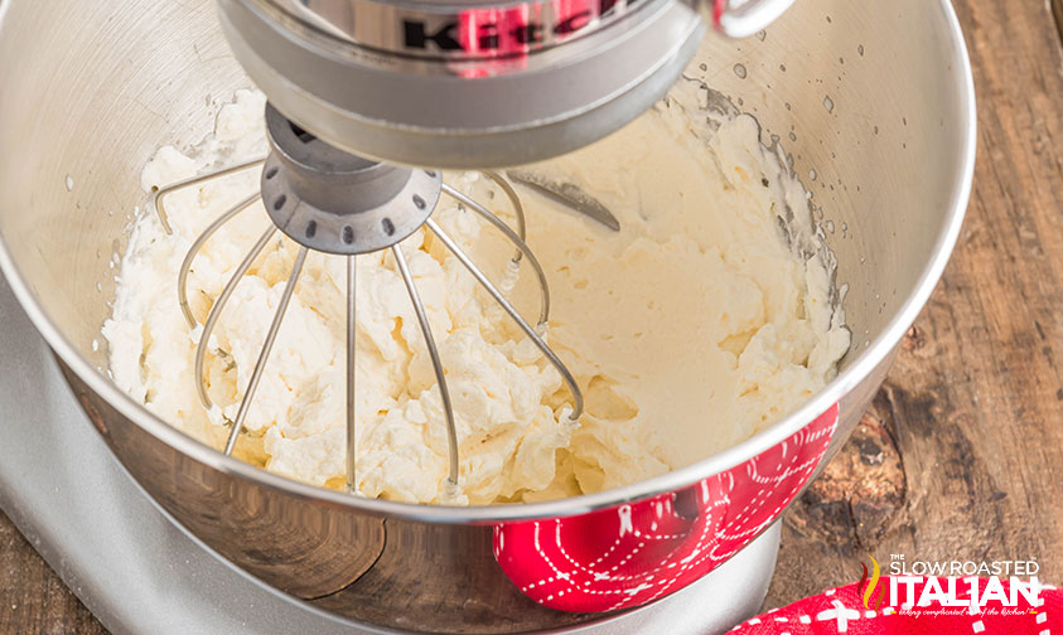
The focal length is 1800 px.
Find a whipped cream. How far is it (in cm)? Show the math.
Position in the image: (613, 321)
Endpoints: (109, 342), (830, 296)
Size in the image = sqrt((830 - 109)^2 + (342 - 296)^2) = 722 px
Physical size: about 19.0 cm
Depth = focal length * physical size / size in the image = 1800 * 19.0 / 722 = 47.4 cm
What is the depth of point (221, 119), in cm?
49.7
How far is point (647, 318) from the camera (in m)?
0.485
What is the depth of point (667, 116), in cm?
49.6
